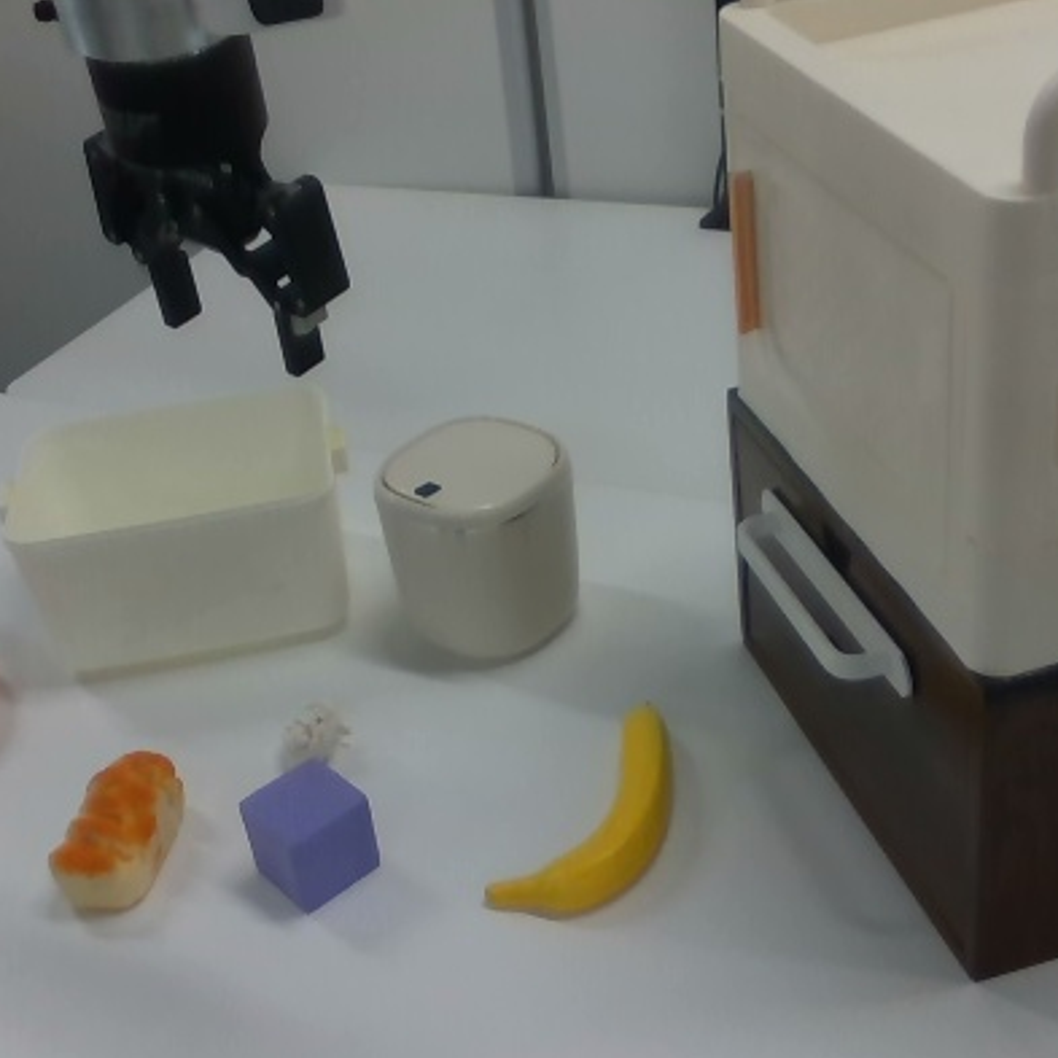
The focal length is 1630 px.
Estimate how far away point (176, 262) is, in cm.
85.0
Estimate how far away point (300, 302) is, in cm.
77.0
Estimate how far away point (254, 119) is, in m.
0.75
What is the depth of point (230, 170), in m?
0.75
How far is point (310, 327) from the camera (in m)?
0.80
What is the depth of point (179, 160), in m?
0.74
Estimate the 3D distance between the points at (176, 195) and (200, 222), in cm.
2.5
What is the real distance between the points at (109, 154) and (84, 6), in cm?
12.0
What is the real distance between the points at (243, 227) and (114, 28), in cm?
11.2
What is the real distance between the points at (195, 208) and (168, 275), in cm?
8.5
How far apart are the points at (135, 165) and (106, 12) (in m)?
0.08
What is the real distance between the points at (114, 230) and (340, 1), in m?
0.20
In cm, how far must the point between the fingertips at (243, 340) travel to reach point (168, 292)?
4.9
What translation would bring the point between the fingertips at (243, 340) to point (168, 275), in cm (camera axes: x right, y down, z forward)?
-4.0, -3.4, 0.3
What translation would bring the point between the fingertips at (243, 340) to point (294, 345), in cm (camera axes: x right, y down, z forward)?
3.2, 0.8, -4.1
